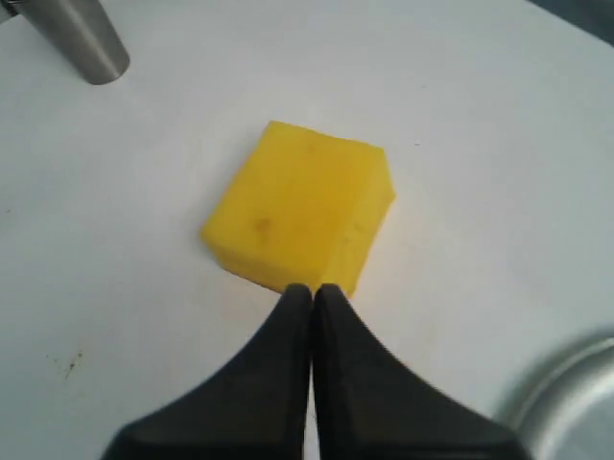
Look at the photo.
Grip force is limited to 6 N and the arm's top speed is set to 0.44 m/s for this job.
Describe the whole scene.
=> A yellow block that looks like a sponge rests on a pale, slightly marked surface, just beyond a dark gripper at the bottom edge. Part of a metal cylinder shows at the top left, and part of a round, silvery object shows at the bottom right. The top right corner is dark.
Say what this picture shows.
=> A yellow, sponge-like block sits on a pale surface, with black gripper fingers in front of it.
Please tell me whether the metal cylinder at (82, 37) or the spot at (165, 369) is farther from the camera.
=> Probably the metal cylinder at (82, 37).
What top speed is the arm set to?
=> The arm's top speed is set to 0.44 m/s.
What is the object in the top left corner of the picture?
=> A metal cylinder, partly out of view
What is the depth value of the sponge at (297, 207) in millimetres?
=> Around 335 mm.
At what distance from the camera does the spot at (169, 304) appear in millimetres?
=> Maybe 389 mm.
